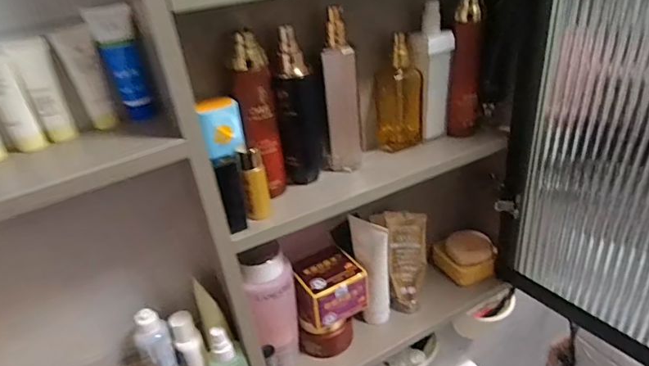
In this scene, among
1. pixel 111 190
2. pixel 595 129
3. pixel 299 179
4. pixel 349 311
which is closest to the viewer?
pixel 111 190

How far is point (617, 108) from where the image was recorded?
0.663 metres

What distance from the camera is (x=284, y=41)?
1.476 ft

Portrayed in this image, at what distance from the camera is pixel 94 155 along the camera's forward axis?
1.435 feet

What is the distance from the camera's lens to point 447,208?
777 mm

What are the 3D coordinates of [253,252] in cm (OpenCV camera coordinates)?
(-7.8, 7.6, 50.8)

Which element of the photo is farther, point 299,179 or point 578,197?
point 578,197

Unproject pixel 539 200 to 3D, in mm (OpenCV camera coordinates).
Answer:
(355, 28, 766)

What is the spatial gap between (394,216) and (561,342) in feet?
2.816

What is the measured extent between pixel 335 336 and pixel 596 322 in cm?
33.2

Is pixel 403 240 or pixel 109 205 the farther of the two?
pixel 403 240

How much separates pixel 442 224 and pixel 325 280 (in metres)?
0.290

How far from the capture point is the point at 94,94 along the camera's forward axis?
409 millimetres

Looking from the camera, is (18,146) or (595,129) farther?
(595,129)

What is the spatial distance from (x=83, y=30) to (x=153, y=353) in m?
0.335

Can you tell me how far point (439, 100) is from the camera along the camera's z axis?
0.563m

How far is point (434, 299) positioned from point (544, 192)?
26.0 cm

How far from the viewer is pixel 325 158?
21.16 inches

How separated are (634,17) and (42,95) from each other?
67.2 centimetres

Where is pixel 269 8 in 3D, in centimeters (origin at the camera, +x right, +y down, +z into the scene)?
(-5.5, -17.6, 46.9)

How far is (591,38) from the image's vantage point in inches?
24.07

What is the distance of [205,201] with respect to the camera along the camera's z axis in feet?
1.357

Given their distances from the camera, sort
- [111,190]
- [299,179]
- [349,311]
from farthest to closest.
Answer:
[349,311], [299,179], [111,190]
